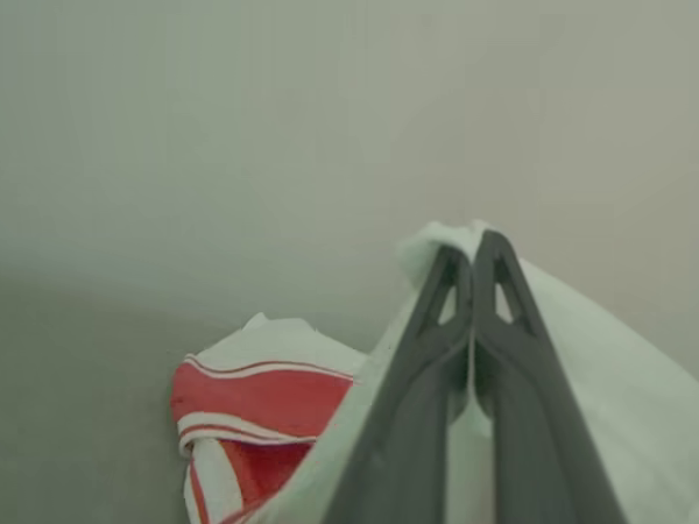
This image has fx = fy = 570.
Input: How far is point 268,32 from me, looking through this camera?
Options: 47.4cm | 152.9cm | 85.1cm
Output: 47.4cm
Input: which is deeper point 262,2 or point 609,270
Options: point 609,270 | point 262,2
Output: point 609,270
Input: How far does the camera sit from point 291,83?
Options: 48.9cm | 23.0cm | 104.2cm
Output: 48.9cm
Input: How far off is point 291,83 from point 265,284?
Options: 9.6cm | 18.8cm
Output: 18.8cm
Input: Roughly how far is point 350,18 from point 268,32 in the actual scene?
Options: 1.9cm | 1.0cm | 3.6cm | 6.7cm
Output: 6.7cm
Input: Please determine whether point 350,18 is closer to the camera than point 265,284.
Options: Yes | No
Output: Yes
